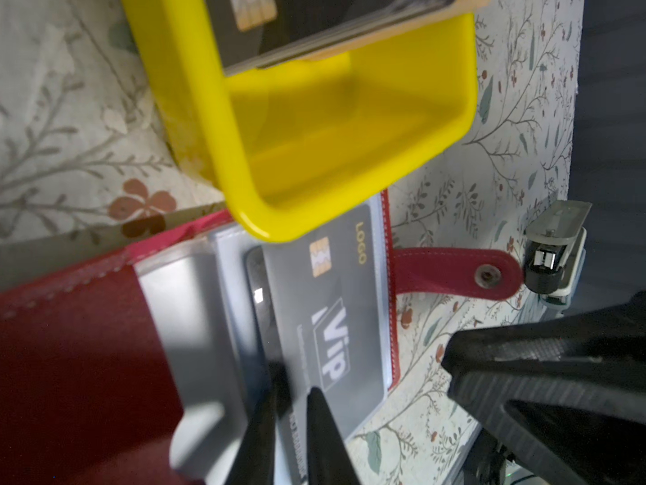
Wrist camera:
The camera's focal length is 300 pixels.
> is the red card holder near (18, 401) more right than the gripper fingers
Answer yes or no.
No.
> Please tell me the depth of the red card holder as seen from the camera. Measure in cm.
Depth: 5.6cm.
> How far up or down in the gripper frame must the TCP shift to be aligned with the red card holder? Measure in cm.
Roughly 3.7cm up.
